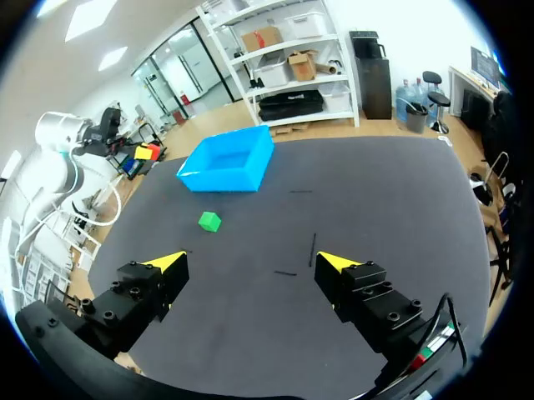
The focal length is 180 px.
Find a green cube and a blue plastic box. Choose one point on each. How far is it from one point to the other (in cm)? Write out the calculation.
Green cube: pixel (210, 221), depth: about 34.6 cm
Blue plastic box: pixel (229, 162), depth: about 51.3 cm
Offset across the image: about 15.0 cm
Depth offset = 51.3 - 34.6 = 16.7 cm
Total distance = sqrt(offset across the image^2 + depth offset^2) = sqrt(15.0^2 + 16.7^2) = 22.4 cm
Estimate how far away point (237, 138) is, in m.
0.482
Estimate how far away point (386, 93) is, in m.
1.197
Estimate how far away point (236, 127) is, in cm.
235.6
